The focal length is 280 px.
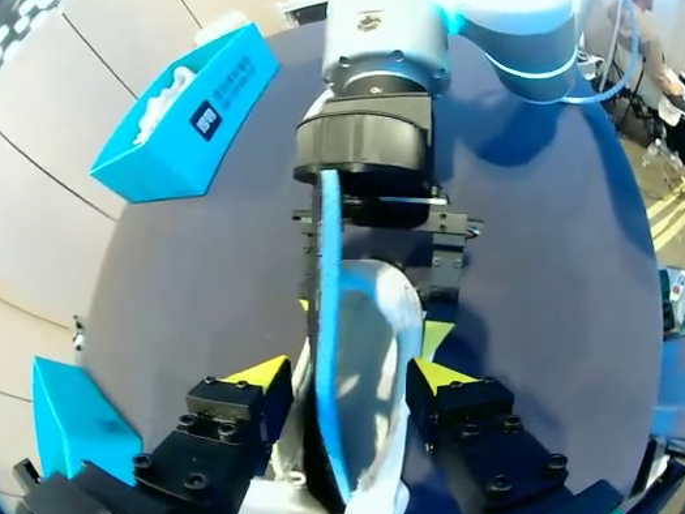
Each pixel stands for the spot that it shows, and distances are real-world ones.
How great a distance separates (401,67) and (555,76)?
0.149m

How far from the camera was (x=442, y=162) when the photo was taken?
0.292 metres

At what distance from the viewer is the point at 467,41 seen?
387mm

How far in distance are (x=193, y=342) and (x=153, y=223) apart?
0.881 feet

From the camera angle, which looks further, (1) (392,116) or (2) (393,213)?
(2) (393,213)

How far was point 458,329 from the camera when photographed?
22.3cm

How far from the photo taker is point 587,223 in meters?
0.210

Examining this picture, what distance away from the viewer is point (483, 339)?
21.2 centimetres

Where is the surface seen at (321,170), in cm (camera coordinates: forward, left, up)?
(11.5, 0.9, 3.7)

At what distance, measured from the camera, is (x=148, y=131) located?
16.67 inches

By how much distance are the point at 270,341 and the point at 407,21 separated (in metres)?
0.303

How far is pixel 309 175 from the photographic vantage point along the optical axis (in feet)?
0.409

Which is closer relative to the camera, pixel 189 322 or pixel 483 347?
pixel 483 347

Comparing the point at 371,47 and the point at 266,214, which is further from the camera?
the point at 266,214

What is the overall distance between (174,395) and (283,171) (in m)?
0.341

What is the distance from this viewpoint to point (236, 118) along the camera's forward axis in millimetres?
431

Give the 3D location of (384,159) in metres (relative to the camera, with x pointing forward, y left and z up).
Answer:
(0.110, -0.017, 0.041)
